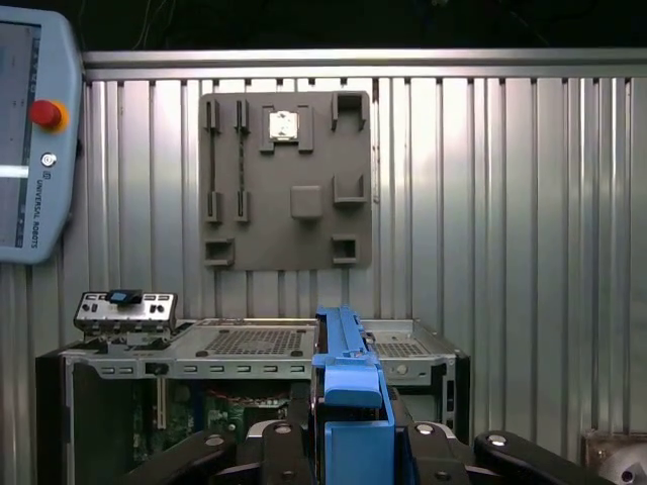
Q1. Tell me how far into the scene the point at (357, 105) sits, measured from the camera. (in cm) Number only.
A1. 48.2

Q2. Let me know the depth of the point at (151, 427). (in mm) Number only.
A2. 483

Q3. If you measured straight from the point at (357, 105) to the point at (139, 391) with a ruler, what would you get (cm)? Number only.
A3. 43.7

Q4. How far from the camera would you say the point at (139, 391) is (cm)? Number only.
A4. 48.4

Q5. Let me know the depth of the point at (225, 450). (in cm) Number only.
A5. 10.1

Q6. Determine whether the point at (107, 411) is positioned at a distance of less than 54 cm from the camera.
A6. yep

